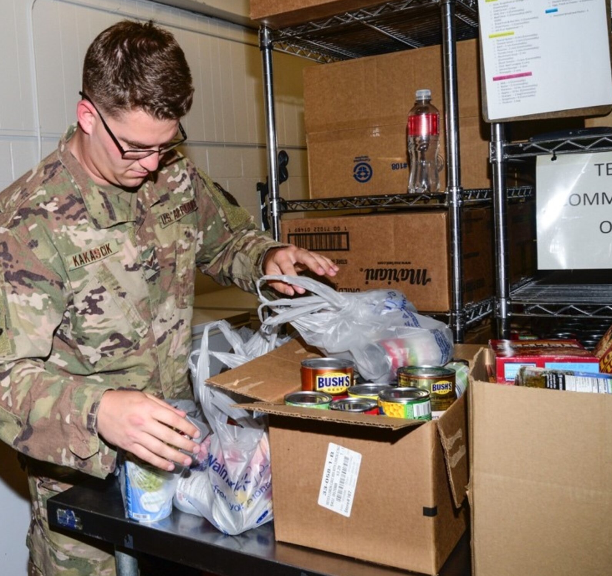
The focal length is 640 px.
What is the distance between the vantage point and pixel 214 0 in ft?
12.0

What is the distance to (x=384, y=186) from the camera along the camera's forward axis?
1899 mm

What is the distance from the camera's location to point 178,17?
3.56 m

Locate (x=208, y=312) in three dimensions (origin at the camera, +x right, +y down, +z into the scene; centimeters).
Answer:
(-47, 12, 314)

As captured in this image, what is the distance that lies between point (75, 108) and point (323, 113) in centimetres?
154

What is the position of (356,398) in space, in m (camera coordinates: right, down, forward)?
(0.08, 0.17, 1.00)

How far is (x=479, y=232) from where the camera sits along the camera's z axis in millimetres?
1900

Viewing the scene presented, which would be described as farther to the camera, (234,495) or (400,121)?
(400,121)

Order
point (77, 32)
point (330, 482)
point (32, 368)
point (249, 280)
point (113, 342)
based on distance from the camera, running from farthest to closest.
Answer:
1. point (77, 32)
2. point (249, 280)
3. point (113, 342)
4. point (32, 368)
5. point (330, 482)

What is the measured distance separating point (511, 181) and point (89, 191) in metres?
1.26

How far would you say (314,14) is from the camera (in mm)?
1729

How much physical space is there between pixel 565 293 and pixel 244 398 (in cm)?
91

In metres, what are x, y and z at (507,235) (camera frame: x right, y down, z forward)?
(0.52, -0.13, 1.64)

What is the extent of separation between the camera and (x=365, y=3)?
5.37 ft

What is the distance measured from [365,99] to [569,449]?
4.54 feet

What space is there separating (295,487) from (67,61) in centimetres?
260

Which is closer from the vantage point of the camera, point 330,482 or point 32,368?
point 330,482

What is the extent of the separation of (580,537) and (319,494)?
0.37 m

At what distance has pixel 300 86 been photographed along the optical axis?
468 centimetres

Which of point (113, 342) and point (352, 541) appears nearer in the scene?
point (352, 541)

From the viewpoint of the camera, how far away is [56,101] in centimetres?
290

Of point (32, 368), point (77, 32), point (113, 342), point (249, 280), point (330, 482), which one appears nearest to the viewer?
point (330, 482)

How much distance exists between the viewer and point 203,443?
46.4 inches
